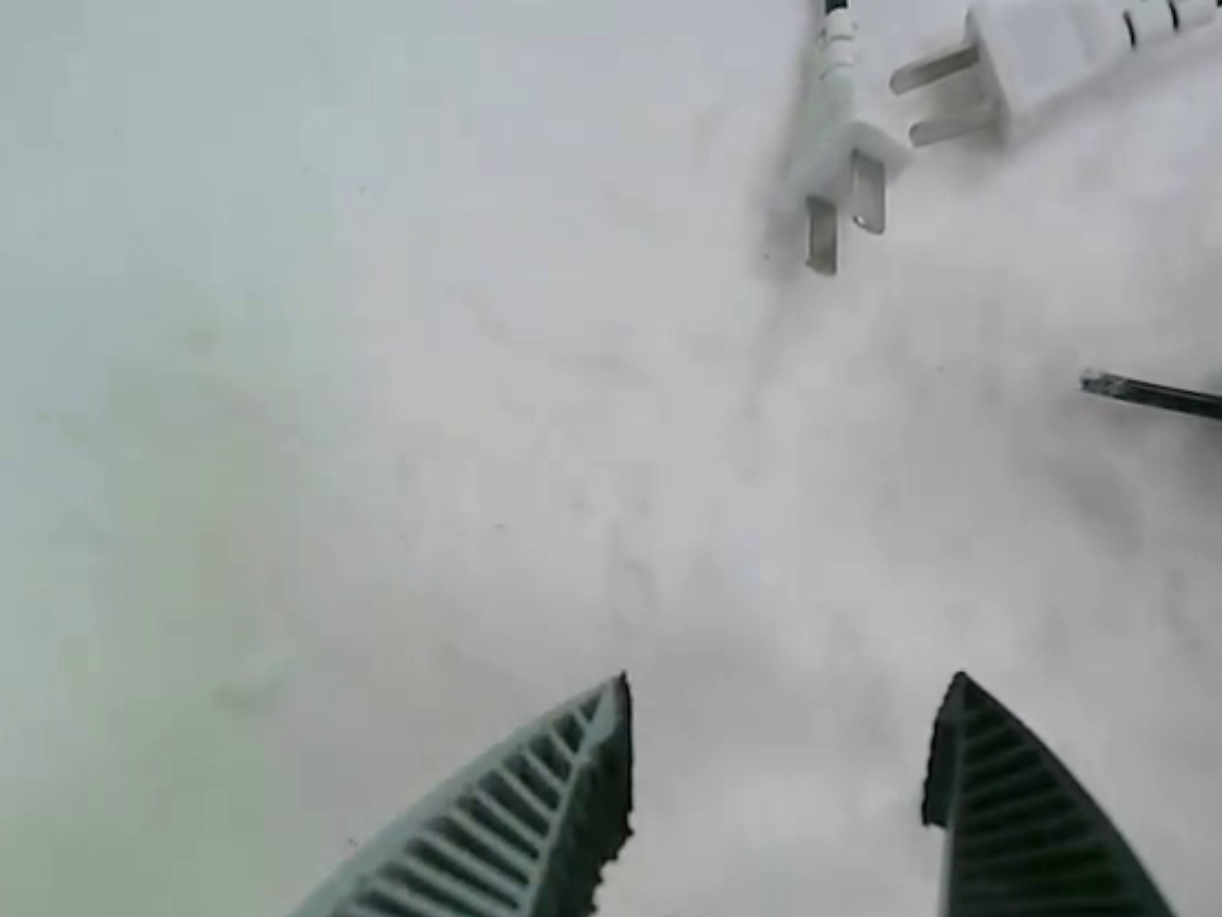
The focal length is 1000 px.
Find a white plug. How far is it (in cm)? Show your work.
Location: (845, 164)
Endpoints: (795, 133), (908, 154)
Size in pixels = sqrt((908 - 795)^2 + (154 - 133)^2) = 115 px
Real size ≈ 2.0 cm
Distance = focal length * real size / size in pixels = 1000 * 2.0 / 115 = 17.4 cm
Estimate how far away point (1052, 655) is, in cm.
15.6
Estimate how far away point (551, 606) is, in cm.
17.3
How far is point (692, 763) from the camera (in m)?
0.164
